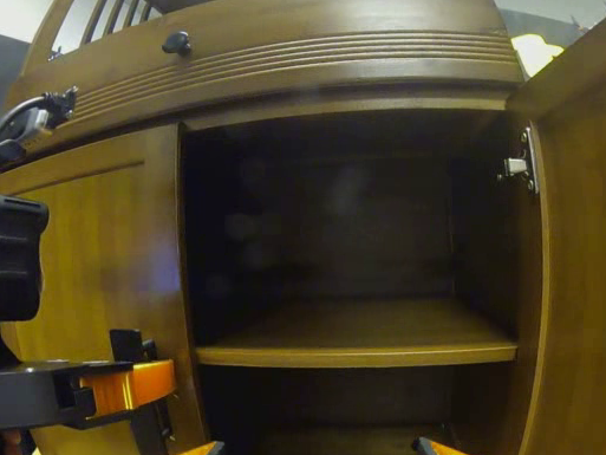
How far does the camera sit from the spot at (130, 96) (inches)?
~11.9 inches
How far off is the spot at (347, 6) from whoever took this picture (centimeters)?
~27.4 centimeters
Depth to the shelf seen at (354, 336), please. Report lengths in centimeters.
~30.7 centimeters
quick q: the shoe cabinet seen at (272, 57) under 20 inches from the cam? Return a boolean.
true
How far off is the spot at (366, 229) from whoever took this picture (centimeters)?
~60.6 centimeters
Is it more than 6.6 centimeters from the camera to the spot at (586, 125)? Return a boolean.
true
